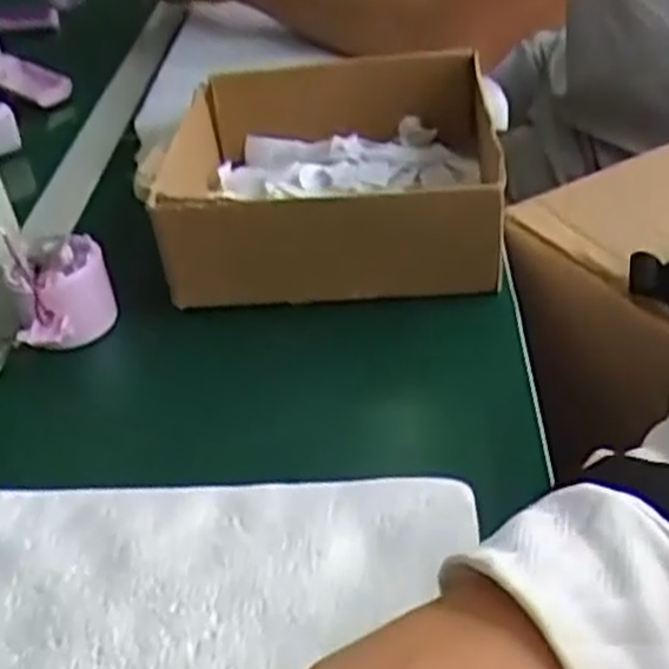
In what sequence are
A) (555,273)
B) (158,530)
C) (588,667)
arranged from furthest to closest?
(555,273)
(158,530)
(588,667)

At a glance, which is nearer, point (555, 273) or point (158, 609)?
point (158, 609)

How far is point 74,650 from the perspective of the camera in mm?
356

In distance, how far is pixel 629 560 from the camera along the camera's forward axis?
10.15 inches

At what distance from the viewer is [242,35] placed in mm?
838

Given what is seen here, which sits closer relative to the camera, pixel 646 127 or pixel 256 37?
pixel 256 37

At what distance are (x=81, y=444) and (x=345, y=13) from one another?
481mm

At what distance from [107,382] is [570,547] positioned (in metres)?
0.347

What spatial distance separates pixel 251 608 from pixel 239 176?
355mm

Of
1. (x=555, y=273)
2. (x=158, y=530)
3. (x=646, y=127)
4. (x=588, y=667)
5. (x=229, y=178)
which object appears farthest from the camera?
(x=646, y=127)

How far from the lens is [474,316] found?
518 millimetres

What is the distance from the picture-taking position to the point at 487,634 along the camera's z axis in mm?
247

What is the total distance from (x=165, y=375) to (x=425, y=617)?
318 millimetres

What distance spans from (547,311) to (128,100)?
47.3cm

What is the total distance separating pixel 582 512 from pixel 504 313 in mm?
249

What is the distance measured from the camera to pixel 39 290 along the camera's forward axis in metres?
0.497

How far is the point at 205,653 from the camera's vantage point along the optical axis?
34.7cm

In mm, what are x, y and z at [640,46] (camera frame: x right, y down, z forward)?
(271, -256, 801)

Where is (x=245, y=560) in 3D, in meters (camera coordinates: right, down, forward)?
(-0.037, 0.095, 0.382)

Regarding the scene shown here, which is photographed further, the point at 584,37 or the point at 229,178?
the point at 584,37

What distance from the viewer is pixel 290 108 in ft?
2.314

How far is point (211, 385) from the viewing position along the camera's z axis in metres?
0.551

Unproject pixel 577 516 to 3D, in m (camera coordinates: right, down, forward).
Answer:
(0.074, 0.055, 0.277)
